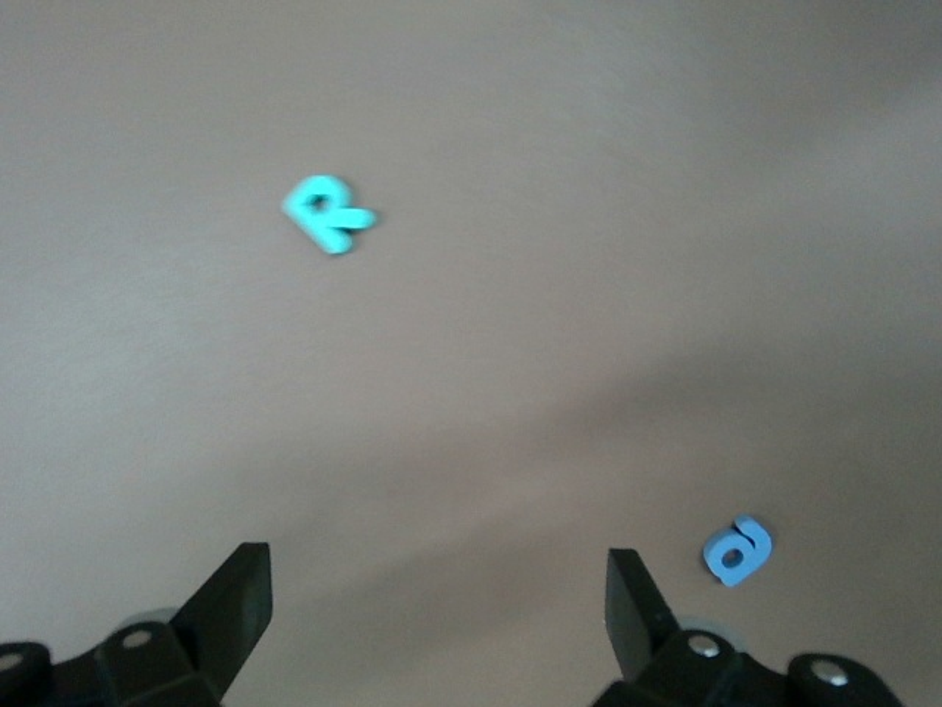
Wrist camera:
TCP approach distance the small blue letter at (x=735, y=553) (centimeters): 12
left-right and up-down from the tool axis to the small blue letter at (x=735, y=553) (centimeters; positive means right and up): [14, -5]
